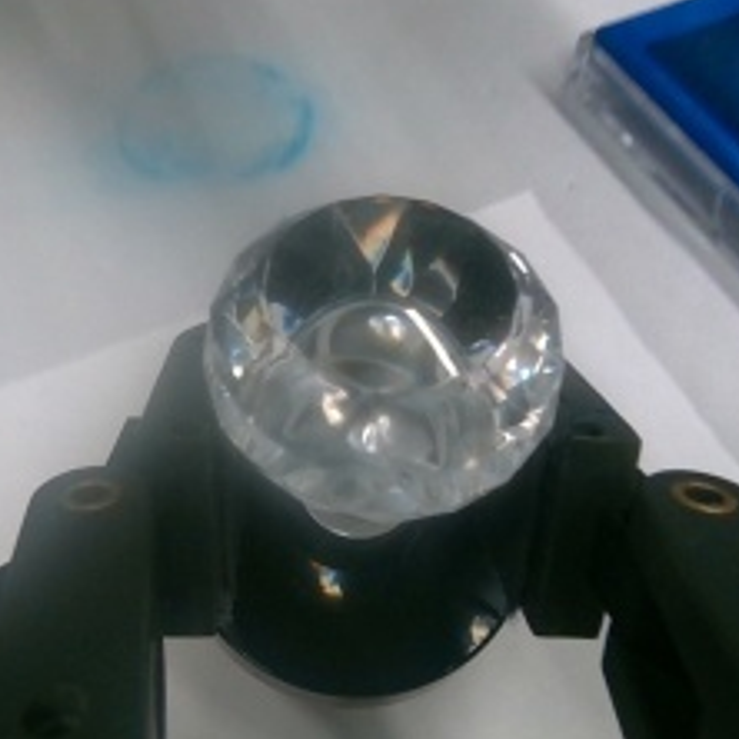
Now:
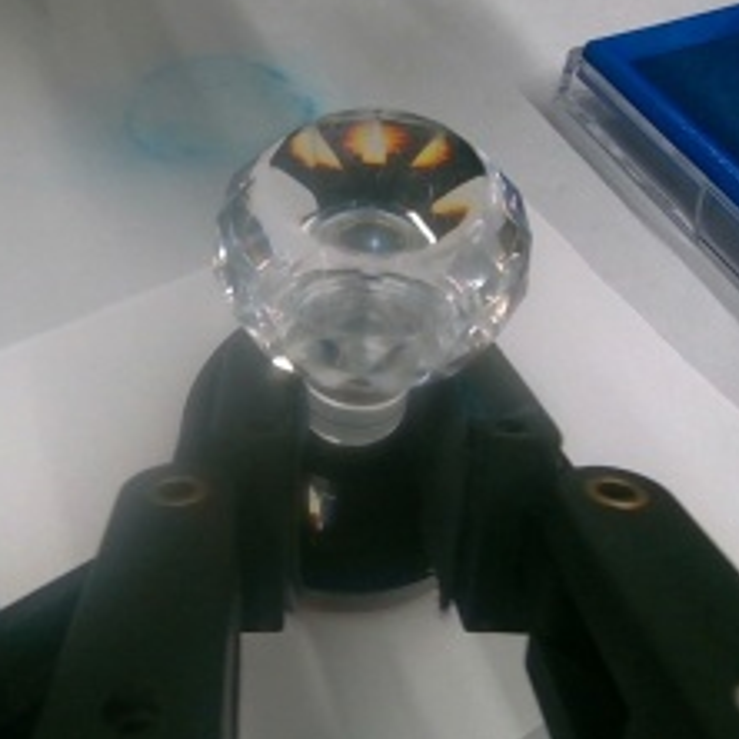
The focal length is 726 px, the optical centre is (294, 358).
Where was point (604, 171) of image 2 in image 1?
[618, 166]
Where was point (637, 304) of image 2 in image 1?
[652, 316]
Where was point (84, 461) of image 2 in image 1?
hidden
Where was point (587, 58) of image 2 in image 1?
[599, 44]
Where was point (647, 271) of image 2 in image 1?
[663, 278]
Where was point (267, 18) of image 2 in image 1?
[262, 7]
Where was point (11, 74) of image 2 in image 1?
[1, 87]
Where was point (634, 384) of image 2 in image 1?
[647, 405]
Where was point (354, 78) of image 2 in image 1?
[354, 72]
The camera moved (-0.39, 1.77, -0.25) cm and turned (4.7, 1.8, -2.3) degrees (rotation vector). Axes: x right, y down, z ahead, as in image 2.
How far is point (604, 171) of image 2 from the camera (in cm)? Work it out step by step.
In image 1: (618, 166)
Lens distortion: small
With the camera's turn undone = (618, 166) rotated by (-4.7, -1.8, 2.3) degrees = (592, 243)
Shift in y = 243 - 171 = 72 px
Pixels from centre = 243 - 358 = -115 px
Depth = (focal length · move down - pixels from centre · move ahead) / shift = (726 · 1.77 - (-115) · (-0.25)) / 72 = (1285.02 - 28.75) / 72 = 1256.27 / 72 = 17.4 cm
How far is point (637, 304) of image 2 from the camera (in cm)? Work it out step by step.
In image 1: (652, 316)
Lens distortion: small
With the camera's turn undone = (652, 316) rotated by (-4.7, -1.8, 2.3) degrees = (624, 389)
Shift in y = 389 - 304 = 85 px
Pixels from centre = 389 - 358 = 31 px
Depth = (focal length · move down - pixels from centre · move ahead) / shift = (726 · 1.77 - 31 · (-0.25)) / 85 = (1285.02 - (-7.75)) / 85 = 1292.77 / 85 = 15.2 cm
